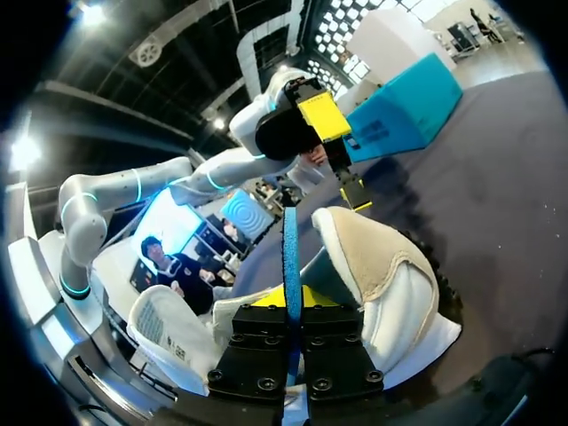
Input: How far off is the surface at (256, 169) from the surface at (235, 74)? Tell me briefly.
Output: They're about 6200mm apart.
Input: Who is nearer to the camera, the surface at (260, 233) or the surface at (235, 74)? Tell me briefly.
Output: The surface at (260, 233), I think.
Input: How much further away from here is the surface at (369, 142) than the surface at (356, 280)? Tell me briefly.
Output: It's 360mm farther away.
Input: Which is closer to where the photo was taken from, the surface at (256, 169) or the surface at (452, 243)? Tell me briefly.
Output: The surface at (452, 243) is nearer the lens.
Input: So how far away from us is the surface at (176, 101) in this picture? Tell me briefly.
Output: About 3611mm.
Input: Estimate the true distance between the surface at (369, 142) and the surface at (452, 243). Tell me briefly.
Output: I get 381mm.
